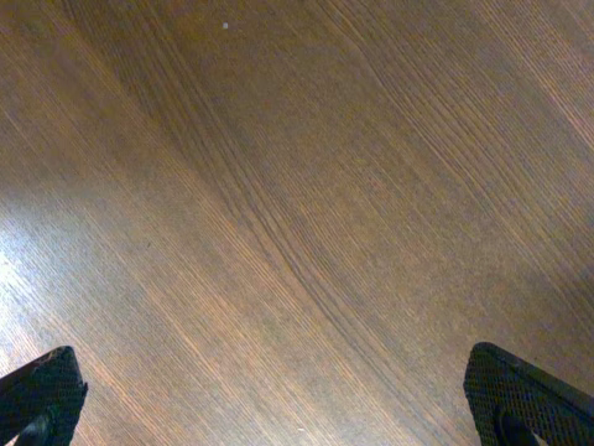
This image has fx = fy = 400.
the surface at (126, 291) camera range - 34.4 cm
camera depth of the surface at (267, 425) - 34.6 cm
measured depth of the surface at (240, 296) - 34.6 cm
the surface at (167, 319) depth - 34.4 cm
